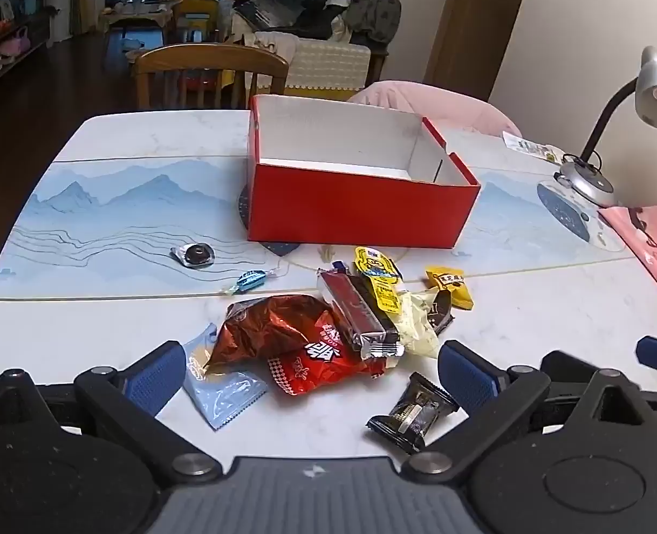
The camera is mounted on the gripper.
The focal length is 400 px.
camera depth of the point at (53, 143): 186 cm
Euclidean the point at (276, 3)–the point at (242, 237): 265 cm
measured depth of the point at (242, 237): 49 cm
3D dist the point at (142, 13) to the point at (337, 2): 183 cm
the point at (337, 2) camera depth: 206 cm
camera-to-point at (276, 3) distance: 239 cm
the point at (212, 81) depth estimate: 221 cm
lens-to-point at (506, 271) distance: 54 cm
